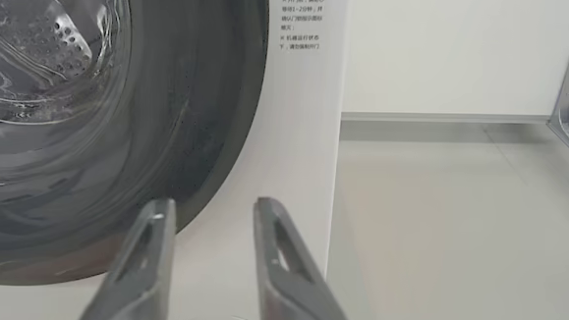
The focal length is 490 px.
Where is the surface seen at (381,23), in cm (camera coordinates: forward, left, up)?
(92.8, -17.9, 25.7)

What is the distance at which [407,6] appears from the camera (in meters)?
0.91

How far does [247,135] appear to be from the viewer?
375mm

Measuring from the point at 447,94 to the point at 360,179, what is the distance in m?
0.26

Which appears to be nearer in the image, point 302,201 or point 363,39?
point 302,201

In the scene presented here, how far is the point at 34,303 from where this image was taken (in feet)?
1.53

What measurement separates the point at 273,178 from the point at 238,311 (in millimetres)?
169

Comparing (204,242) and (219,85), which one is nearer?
(219,85)

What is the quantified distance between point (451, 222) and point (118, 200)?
25.46 inches

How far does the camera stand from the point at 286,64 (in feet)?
1.15

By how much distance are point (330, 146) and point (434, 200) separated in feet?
1.88

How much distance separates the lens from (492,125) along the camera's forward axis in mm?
1160

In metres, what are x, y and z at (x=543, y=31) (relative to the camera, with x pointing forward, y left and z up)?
(0.954, -0.483, 0.241)

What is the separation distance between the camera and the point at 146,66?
1.082 ft

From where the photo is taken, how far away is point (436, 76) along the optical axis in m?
0.99

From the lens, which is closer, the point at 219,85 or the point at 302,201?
the point at 219,85

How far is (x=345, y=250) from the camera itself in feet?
2.57

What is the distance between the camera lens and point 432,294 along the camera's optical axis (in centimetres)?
71.6

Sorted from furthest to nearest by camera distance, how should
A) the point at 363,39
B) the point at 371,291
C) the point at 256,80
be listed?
the point at 363,39, the point at 371,291, the point at 256,80

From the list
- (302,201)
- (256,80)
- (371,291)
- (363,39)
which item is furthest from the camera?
(363,39)

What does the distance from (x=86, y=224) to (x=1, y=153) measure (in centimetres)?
10.1

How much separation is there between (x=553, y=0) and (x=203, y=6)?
2.766 ft

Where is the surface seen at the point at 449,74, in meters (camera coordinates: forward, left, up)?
(0.992, -0.322, 0.170)
